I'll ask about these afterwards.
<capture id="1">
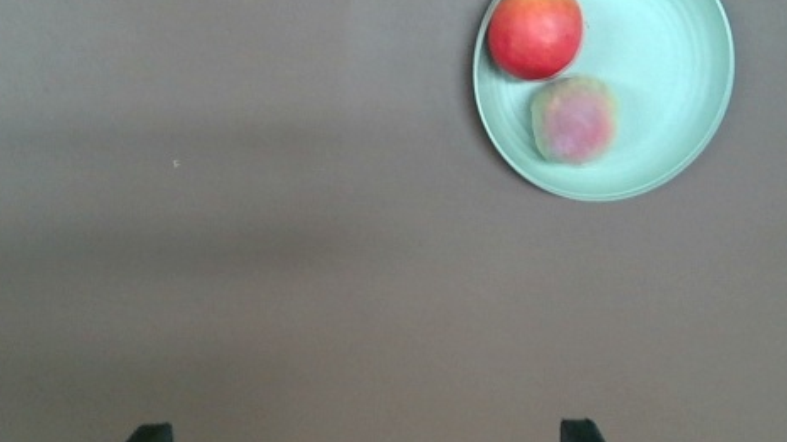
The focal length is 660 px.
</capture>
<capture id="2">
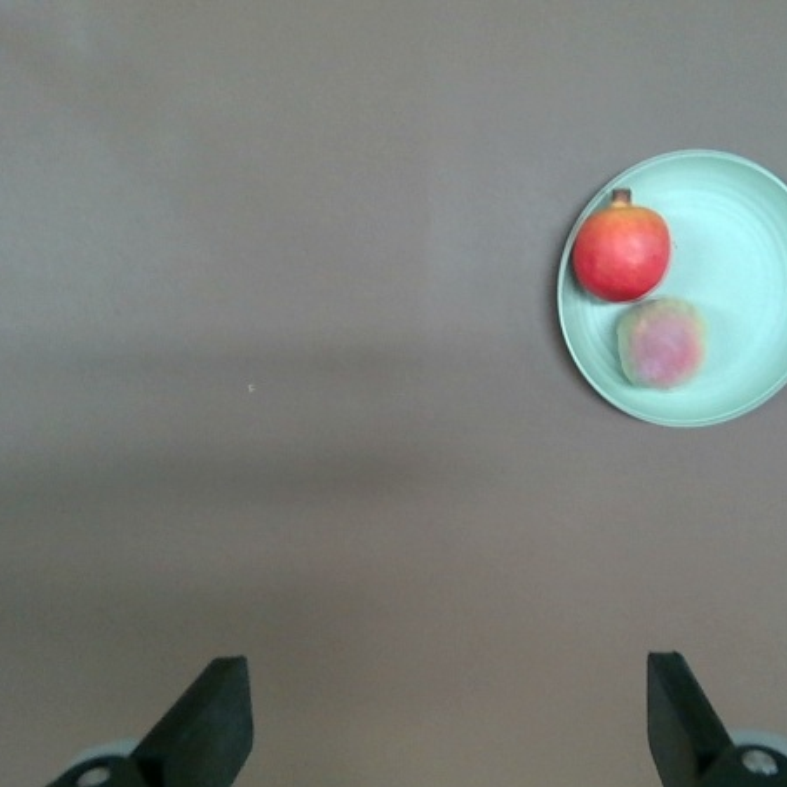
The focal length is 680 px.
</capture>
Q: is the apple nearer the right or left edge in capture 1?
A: right
